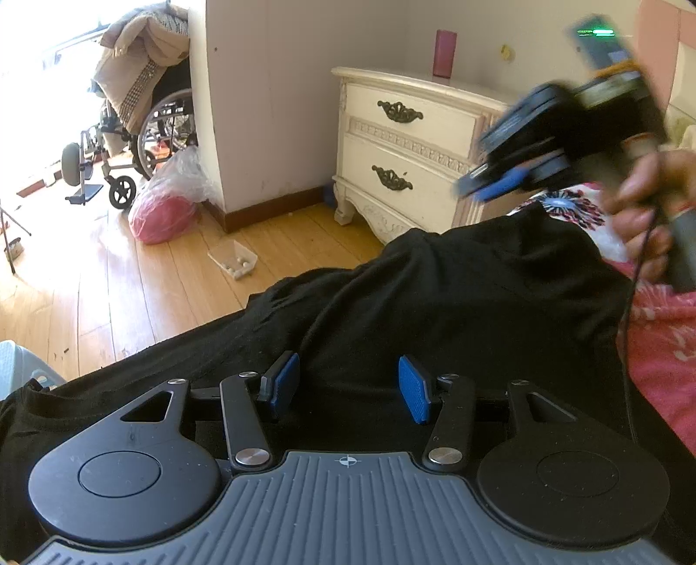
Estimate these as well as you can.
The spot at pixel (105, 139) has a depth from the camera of 991 millimetres.
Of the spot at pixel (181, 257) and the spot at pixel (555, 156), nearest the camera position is the spot at pixel (555, 156).
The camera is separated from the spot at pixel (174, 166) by 1066 millimetres.
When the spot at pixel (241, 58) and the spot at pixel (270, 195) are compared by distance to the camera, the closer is the spot at pixel (241, 58).
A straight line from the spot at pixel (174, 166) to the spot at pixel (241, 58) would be 522 millimetres long.
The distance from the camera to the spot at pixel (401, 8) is 866 millimetres.
